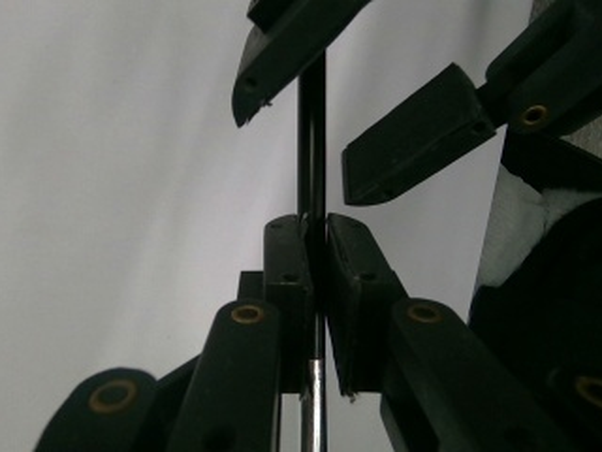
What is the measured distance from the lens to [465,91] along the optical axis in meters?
0.10

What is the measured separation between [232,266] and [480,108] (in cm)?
12.4

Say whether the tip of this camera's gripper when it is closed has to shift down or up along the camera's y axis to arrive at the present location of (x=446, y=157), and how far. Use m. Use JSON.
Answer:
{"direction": "up", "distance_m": 0.024}

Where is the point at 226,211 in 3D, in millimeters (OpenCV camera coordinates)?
(-35, -7, 190)

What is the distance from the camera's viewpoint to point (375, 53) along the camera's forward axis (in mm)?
218

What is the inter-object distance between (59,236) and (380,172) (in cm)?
14.3

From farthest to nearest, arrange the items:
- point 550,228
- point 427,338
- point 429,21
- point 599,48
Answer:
1. point 550,228
2. point 429,21
3. point 599,48
4. point 427,338

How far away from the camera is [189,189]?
187 millimetres

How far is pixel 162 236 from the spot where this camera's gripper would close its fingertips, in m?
0.10

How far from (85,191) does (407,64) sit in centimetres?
17.4

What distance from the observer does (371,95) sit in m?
0.21

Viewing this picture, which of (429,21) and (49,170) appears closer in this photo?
(49,170)

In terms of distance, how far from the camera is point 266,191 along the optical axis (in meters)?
0.20

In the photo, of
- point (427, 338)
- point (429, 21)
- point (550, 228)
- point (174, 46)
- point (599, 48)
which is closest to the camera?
point (427, 338)

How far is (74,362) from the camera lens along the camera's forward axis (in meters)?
0.17

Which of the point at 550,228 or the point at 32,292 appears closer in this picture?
the point at 32,292

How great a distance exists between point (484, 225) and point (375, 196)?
4.92 inches

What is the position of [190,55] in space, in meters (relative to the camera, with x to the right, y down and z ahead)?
(-0.055, -0.084, 0.197)

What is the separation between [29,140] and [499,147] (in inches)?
9.35

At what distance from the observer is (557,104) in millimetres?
94

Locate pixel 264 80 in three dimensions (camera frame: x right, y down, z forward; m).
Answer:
(-0.008, -0.030, 0.083)

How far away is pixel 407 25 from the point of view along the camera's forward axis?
0.735ft

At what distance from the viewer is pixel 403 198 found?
20.9 centimetres

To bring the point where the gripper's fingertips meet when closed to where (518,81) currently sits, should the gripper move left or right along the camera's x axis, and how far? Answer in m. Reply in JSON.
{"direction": "right", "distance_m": 0.050}

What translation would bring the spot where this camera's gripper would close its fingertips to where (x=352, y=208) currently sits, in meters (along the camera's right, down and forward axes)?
(0.023, -0.015, 0.091)

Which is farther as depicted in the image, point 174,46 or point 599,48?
point 174,46

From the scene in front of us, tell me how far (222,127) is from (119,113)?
0.05 metres
